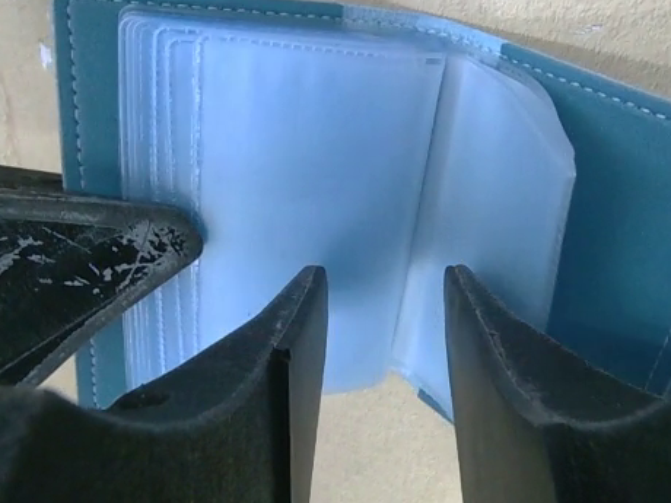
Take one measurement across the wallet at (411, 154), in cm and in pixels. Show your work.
Physical span: about 9.6 cm
Edges: (405, 378), (416, 14)
Apparent span = sqrt((416 - 405)^2 + (378 - 14)^2) = 364 px
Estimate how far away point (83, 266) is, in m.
0.13
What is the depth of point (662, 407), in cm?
4.0
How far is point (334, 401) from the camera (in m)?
0.21
